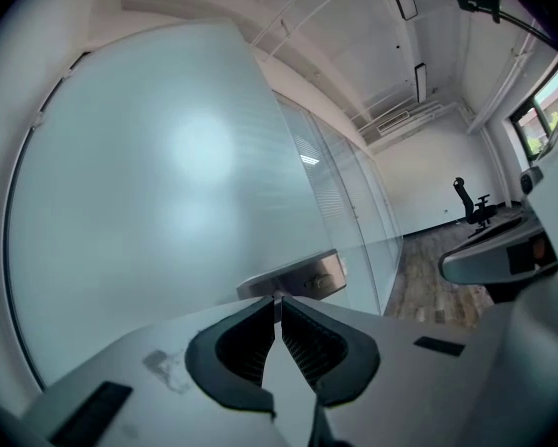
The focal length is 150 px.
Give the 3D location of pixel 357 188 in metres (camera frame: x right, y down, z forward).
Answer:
(0.931, -0.416, 1.660)

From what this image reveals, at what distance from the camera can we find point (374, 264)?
139.6 centimetres

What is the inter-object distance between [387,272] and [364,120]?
150.33 inches

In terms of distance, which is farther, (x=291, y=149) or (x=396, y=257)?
(x=396, y=257)

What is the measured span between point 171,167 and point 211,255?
0.136 metres

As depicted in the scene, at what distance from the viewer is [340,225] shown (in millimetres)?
1122

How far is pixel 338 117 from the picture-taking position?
234.5 centimetres

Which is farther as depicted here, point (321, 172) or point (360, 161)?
point (360, 161)

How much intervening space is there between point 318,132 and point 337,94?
214.5cm

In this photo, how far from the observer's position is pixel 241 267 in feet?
0.676

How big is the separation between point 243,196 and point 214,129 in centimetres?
13.5

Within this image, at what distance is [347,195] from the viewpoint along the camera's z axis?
54.63 inches

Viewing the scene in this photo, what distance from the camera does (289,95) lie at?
125.5 centimetres

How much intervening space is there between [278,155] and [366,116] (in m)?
4.442

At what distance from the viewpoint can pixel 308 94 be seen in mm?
1701

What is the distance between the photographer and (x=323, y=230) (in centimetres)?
27.9

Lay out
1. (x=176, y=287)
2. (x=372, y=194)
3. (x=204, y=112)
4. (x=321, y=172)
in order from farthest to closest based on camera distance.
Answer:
(x=372, y=194)
(x=321, y=172)
(x=204, y=112)
(x=176, y=287)

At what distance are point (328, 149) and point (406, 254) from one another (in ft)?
8.997

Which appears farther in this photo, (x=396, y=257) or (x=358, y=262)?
(x=396, y=257)

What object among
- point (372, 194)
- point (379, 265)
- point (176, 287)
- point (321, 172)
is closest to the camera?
point (176, 287)

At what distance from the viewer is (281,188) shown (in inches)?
10.56

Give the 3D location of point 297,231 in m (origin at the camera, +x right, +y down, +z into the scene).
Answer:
(0.032, 0.014, 0.263)

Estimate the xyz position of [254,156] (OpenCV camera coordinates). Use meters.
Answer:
(-0.045, -0.123, 0.262)
